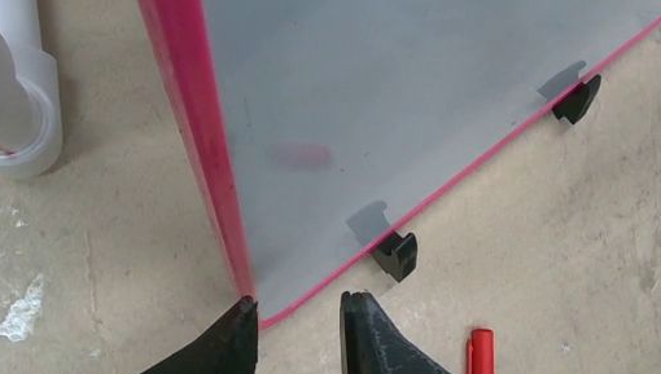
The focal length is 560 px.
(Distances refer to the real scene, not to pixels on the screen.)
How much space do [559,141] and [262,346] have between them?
0.215 m

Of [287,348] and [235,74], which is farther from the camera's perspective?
[287,348]

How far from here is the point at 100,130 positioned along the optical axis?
0.251 meters

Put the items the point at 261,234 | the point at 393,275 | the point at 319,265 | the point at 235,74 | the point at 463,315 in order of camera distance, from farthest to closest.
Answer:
the point at 463,315
the point at 393,275
the point at 319,265
the point at 261,234
the point at 235,74

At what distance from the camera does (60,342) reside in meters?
0.238

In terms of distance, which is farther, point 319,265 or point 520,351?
point 520,351

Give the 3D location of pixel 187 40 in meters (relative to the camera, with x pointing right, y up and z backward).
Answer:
(-0.018, 0.018, -0.070)

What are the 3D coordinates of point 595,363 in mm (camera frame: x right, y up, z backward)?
(165, -110, -338)

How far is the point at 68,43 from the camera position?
9.80 inches

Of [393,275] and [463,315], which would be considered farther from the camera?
[463,315]

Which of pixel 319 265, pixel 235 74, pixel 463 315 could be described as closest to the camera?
pixel 235 74

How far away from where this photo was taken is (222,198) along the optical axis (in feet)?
0.375

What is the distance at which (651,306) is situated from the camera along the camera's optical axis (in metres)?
0.357

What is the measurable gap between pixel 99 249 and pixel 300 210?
0.130 metres

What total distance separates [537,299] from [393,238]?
0.116 m

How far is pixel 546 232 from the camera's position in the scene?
1.088ft

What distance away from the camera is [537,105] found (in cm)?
28.9

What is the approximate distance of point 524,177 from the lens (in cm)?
32.9

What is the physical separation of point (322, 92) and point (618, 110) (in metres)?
0.313

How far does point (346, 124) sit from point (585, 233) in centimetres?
26.3

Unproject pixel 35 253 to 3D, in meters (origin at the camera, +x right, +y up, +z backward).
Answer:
(-0.126, -0.028, -0.237)

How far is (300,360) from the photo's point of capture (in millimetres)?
273

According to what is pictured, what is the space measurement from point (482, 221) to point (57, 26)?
0.236 m
